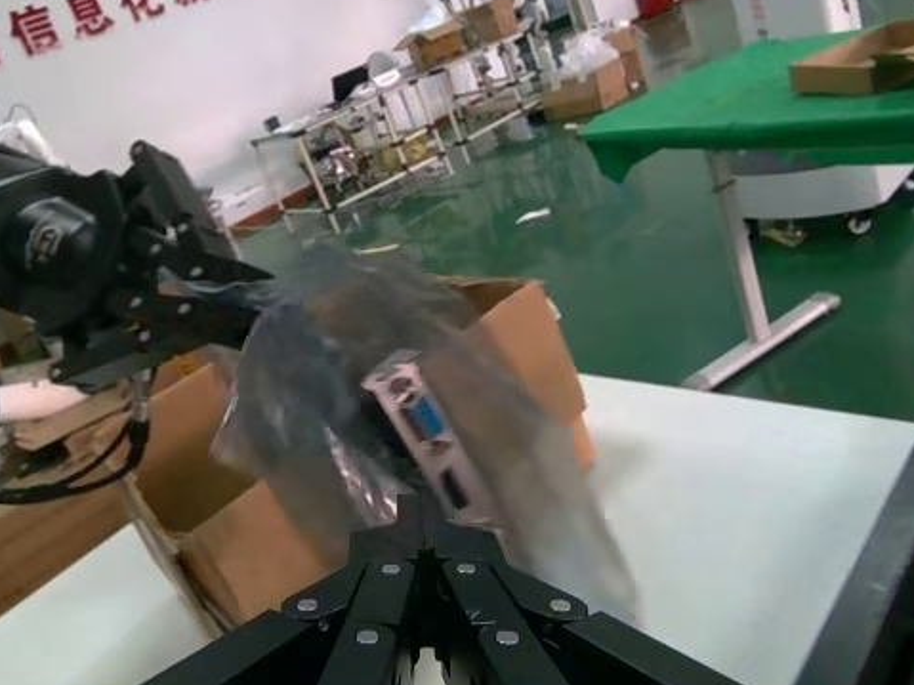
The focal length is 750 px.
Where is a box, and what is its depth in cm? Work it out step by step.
Location: (586, 96)
Edges: (544, 113), (625, 79)
Size in the image = sqrt((625 - 544)**2 + (113 - 79)**2) = 88 px
Real size ~ 55.4 cm
Depth = focal length * real size / size in the image = 750 * 55.4 / 88 = 472.2 cm
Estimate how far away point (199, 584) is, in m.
0.44
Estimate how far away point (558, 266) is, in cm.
291.2
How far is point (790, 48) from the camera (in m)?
1.64
